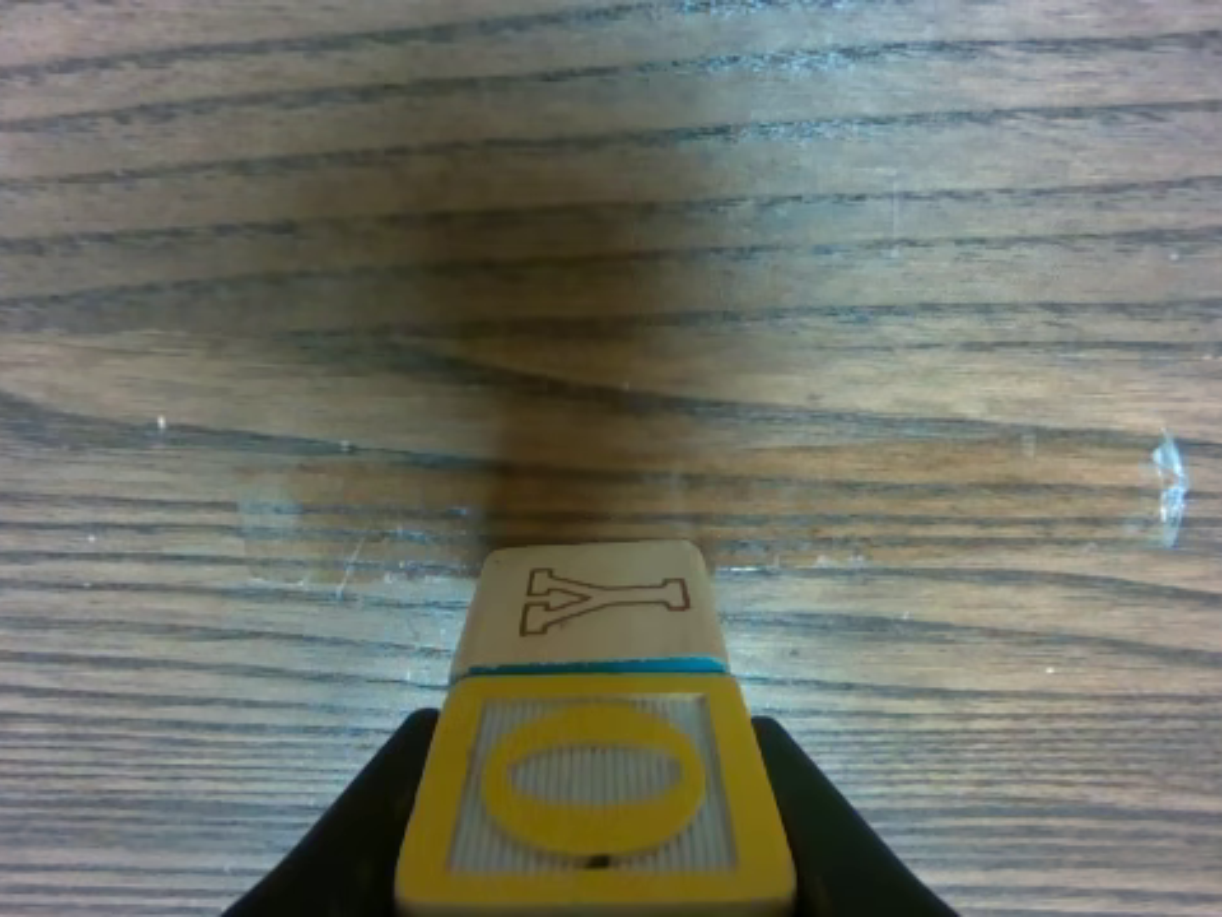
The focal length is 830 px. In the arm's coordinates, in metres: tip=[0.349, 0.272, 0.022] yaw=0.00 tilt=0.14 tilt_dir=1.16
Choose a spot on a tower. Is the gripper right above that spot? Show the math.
Tower: at (602, 604)
Spot straight below the gripper: (611, 639)
Error right in the picture ≈ -0.002 m
Error up in the picture ≈ 0.014 m
Picture right, in the arm's axes = (cos(yaw), sin(yaw)) = (cos(0.00), sin(0.00)) = (1.000, 0.000)
Picture up, in the arm's axes = (-sin(yaw), cos(yaw)) = (0.000, 1.000)
Move = error right × picture right + error up × picture up = -0.002 × (1.000, 0.000) + 0.014 × (0.000, 1.000) = (-0.002, 0.014) m
Target = tip + move = (0.349, 0.272) + (-0.002, 0.014) = (0.347, 0.286) m
Length of the move = √((-0.002)² + 0.014²) = 0.014 m
Lined up (within 0.02 m)? 0.014 < 0.02, so yes
